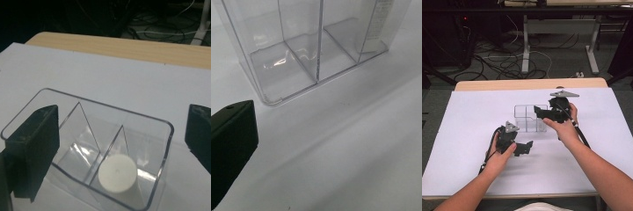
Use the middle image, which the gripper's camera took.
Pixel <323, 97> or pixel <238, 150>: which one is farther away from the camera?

pixel <323, 97>

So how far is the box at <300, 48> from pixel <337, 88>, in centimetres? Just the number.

5.4

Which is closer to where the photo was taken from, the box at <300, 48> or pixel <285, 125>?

pixel <285, 125>

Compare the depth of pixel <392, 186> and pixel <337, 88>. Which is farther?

pixel <337, 88>

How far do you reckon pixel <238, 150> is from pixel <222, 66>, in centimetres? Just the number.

11.1

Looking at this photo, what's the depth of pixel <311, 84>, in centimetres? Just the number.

15.4

